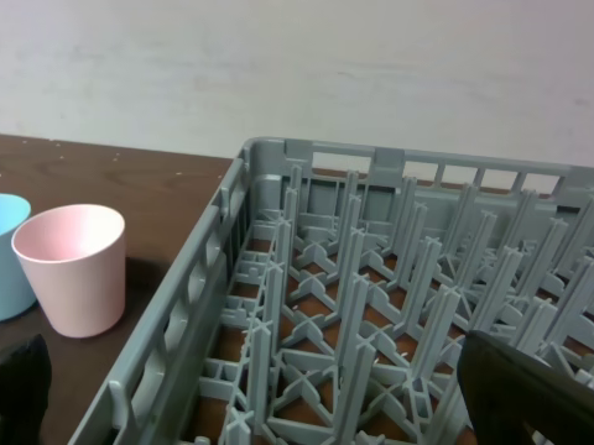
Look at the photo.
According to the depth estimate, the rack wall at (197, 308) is 26 centimetres from the camera.
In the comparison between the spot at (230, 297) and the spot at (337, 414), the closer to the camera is the spot at (337, 414).
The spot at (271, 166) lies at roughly 44 centimetres from the camera.
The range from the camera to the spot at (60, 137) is 64 centimetres.
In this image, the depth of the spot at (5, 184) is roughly 50 centimetres.
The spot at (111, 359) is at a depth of 28 centimetres.
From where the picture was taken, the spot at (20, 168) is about 54 centimetres away.
